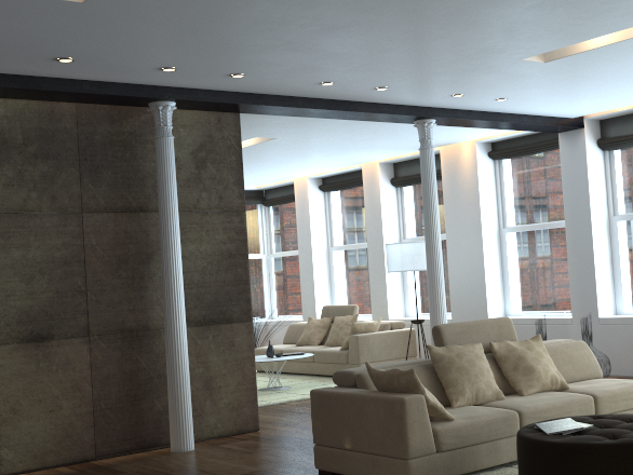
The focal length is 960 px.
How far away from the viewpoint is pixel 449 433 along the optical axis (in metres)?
5.93

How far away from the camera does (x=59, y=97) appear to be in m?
7.67

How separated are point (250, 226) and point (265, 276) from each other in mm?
947

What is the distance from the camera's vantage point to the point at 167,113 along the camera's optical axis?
26.5 feet

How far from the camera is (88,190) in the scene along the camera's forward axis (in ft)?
26.1

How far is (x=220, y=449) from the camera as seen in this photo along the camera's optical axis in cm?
789

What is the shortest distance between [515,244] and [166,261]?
5829 millimetres

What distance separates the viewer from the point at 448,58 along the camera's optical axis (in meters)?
7.49

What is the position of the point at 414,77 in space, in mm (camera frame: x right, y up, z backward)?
(833, 1364, -8117)

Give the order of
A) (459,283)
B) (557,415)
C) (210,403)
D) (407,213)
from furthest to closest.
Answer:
1. (407,213)
2. (459,283)
3. (210,403)
4. (557,415)

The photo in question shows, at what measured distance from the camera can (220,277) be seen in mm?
8592

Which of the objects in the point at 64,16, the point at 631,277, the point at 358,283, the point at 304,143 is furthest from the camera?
the point at 358,283

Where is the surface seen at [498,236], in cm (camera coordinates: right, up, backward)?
(242, 1, -1260)

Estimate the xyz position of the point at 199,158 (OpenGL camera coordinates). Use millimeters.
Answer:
(-1032, 702, -8558)

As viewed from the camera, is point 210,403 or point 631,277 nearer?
point 210,403

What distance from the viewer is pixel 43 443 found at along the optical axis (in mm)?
7589

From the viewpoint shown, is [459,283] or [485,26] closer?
[485,26]

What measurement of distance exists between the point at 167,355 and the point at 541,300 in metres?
5.77

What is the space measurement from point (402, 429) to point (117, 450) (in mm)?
3098

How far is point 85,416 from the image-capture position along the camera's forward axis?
7.80m

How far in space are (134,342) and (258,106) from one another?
7.57ft

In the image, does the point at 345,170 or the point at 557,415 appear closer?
the point at 557,415

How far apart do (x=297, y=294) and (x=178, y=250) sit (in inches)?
339
